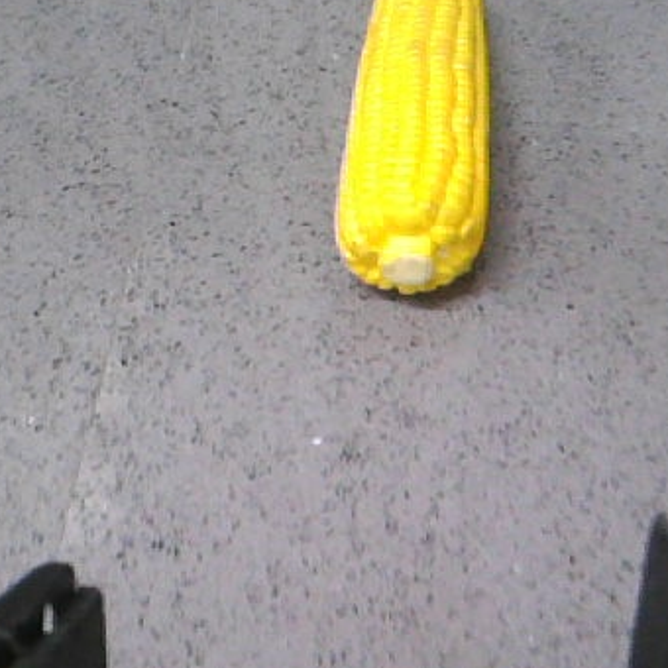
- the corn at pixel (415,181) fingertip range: 8.2 inches
